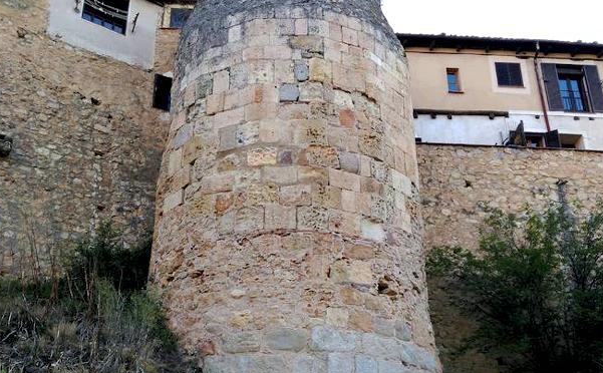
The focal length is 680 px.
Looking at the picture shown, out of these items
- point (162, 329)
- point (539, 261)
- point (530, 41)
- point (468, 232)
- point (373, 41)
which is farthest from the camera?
point (530, 41)

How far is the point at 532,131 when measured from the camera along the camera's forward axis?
15.9 m

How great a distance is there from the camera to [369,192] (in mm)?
6461

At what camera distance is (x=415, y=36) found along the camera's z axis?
16.3 m

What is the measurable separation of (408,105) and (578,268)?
15.1 ft

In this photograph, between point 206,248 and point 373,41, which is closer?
point 206,248

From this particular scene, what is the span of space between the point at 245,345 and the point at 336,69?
2.98m

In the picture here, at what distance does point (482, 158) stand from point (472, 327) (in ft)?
11.6

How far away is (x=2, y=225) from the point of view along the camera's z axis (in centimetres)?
975

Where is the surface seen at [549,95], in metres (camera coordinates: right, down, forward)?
(6.01, -2.20, 16.45)

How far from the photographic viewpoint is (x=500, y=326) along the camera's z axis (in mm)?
9738

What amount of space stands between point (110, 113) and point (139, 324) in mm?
6771

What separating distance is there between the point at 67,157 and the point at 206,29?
4.55 metres

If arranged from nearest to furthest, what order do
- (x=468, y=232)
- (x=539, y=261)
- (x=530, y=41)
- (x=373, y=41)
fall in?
(x=373, y=41)
(x=539, y=261)
(x=468, y=232)
(x=530, y=41)

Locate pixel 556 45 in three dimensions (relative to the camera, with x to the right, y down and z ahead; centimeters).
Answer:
(628, -347, 1670)

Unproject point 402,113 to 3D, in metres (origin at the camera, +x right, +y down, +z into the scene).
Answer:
(1.12, -0.80, 7.48)

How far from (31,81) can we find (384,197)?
23.8 feet

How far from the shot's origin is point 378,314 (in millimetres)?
5967

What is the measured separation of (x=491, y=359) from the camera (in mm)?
10028

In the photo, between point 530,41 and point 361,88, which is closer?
point 361,88

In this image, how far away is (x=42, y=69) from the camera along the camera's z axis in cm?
1143

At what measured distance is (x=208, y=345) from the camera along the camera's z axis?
19.0 feet

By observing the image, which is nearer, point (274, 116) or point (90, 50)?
point (274, 116)
